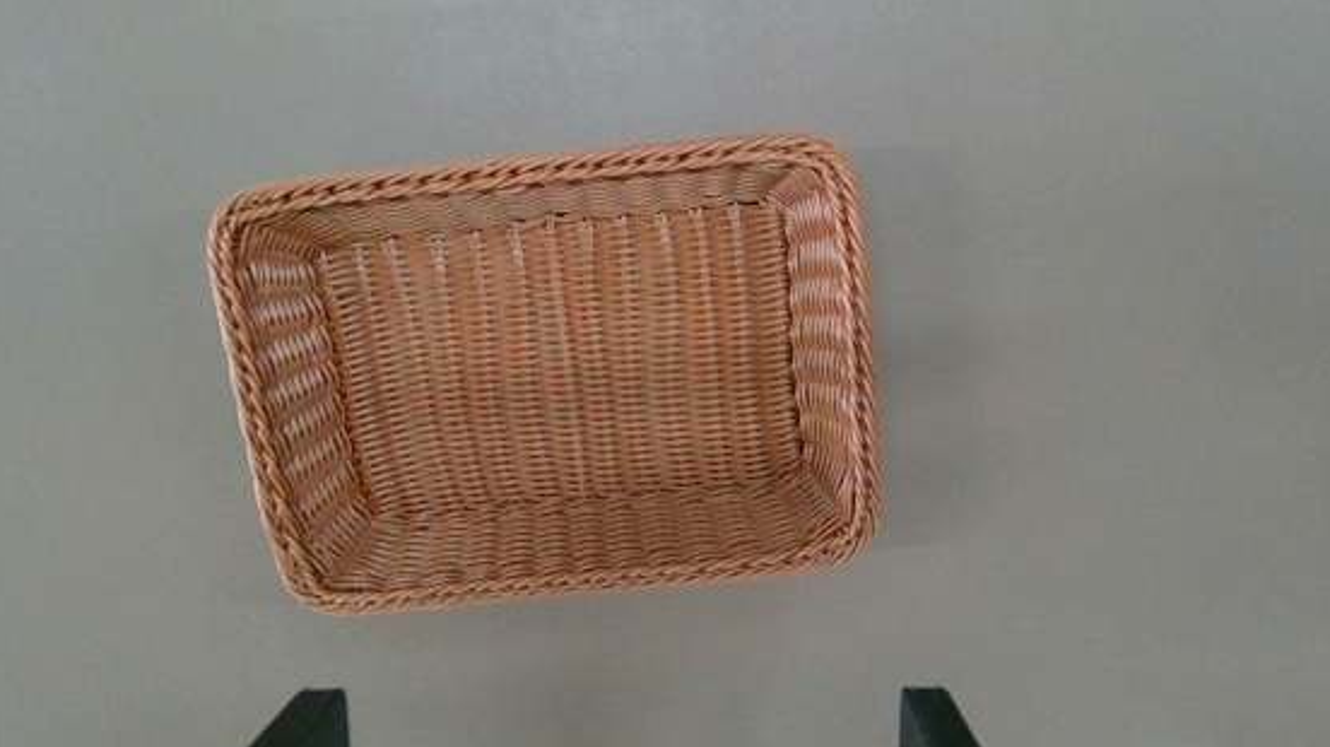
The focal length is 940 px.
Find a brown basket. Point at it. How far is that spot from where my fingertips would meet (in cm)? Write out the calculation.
Where the fingertips would meet: pixel (628, 708), depth ≈ 16.4 cm
Brown basket: pixel (548, 374), depth ≈ 56.3 cm
Ahead = object depth - fingertip depth = 56.3 - 16.4 = 39.9 cm
Right of the fingertips ≈ -7.3 cm
Down from the fingertips ≈ -5.0 cm
Straight-line distance = sqrt(ahead^2 + right^2 + down^2) = sqrt(39.9^2 + (-7.3)^2 + (-5.0)^2) = 40.9 cm
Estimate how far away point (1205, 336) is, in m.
0.571
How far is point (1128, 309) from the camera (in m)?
0.566
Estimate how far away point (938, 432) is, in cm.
57.9
